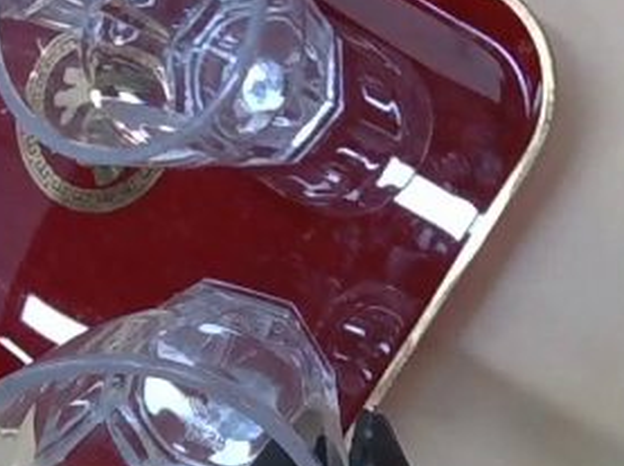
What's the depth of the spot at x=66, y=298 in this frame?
266 millimeters.

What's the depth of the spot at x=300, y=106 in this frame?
225 millimeters.

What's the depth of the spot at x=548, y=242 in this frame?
219 millimeters.

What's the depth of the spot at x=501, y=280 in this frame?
223 millimeters.

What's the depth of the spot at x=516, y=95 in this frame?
220 millimeters.

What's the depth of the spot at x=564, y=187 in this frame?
219 millimeters.

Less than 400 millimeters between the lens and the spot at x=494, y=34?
Yes.

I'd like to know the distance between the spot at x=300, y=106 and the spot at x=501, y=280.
66 millimeters.

